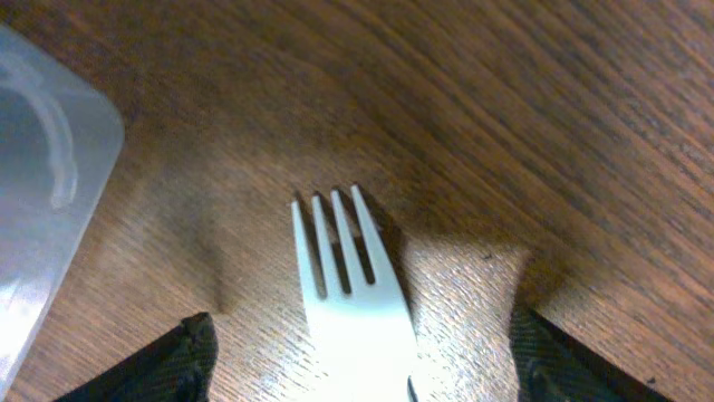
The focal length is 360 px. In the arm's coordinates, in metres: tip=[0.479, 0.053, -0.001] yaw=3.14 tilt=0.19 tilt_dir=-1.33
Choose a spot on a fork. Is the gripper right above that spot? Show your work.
Fork: at (358, 314)
Going straight down, the gripper lands at: (353, 332)
Gap right in the image ≈ 0.002 m
Gap up in the image ≈ 0.007 m
Image right, in the arm's axes = (cos(yaw), sin(yaw)) = (cos(3.14), sin(3.14)) = (-1.000, 0.002)
Image up, in the arm's axes = (-sin(yaw), cos(yaw)) = (-0.002, -1.000)
Move = gap right × image right + gap up × image up = 0.002 × (-1.000, 0.002) + 0.007 × (-0.002, -1.000) = (-0.002, -0.007) m
Goal = tip + move = (0.479, 0.053) + (-0.002, -0.007) = (0.477, 0.046) m
Length of the move = √((-0.002)² + (-0.007)²) = 0.007 m
Lined up (within 0.02 m)? 0.007 < 0.02, so yes
